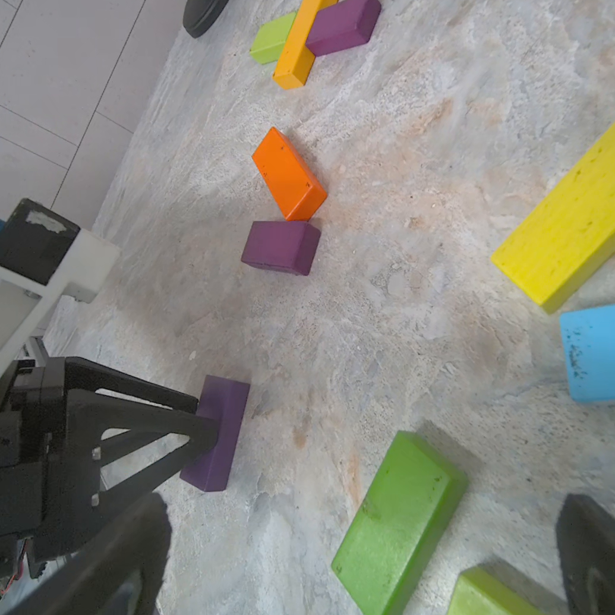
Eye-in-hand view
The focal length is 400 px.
how should u move the fingers to reach the purple block near (342, 25) (side, height, depth)
Relative to the gripper's fingertips, the purple block near (342, 25) is positioned 0.7 inches to the left, 4.5 inches up and 10.9 inches forward.

Looking at the image, is the green block near (418, 485) situated on the gripper's left or right?
In the photo, the green block near (418, 485) is found to the right of the gripper.

